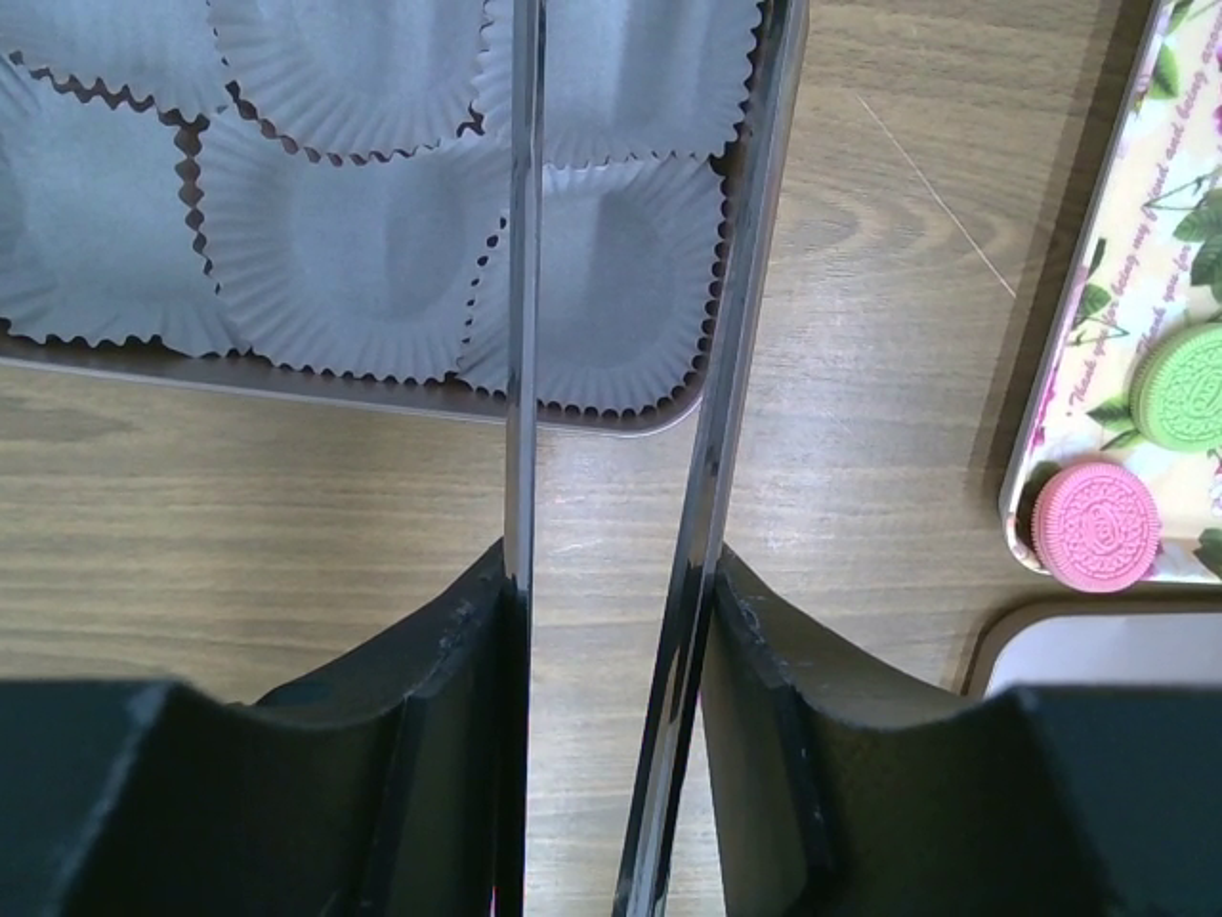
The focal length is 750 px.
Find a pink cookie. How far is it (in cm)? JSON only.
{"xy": [1096, 526], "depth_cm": 25.4}
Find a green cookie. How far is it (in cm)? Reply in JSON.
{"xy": [1177, 383], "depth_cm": 24.4}
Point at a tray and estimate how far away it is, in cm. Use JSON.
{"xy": [1135, 291], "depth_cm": 23.9}
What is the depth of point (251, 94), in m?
0.17
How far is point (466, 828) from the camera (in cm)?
8.5
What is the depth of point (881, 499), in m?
0.26
